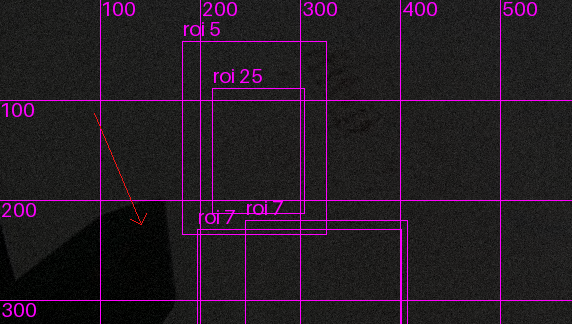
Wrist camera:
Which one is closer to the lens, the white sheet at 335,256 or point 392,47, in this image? The white sheet at 335,256.
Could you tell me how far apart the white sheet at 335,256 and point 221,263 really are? 71 millimetres.
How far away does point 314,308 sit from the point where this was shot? 280 millimetres.
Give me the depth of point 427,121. 313 millimetres.
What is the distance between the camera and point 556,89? 313 millimetres.
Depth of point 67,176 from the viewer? 321 millimetres.
